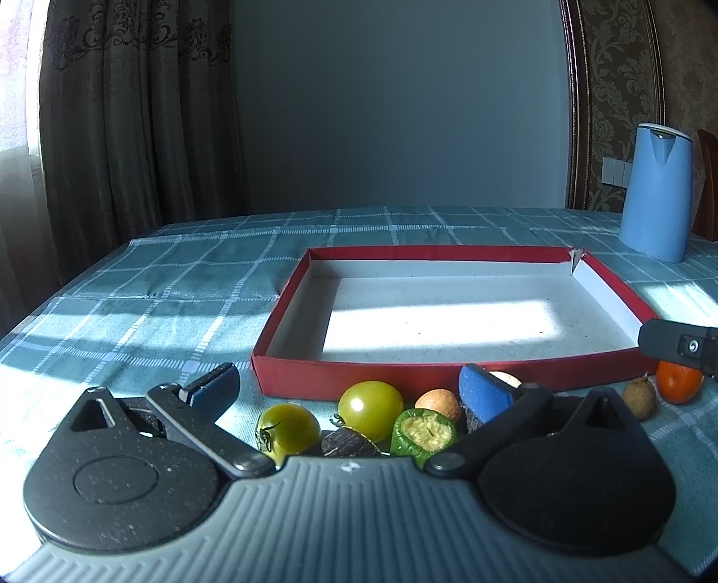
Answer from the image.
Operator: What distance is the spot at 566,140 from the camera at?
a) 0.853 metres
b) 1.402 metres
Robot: a
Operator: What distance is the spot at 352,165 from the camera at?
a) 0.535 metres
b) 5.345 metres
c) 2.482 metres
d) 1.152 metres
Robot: d
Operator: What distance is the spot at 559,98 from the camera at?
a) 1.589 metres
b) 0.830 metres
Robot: b
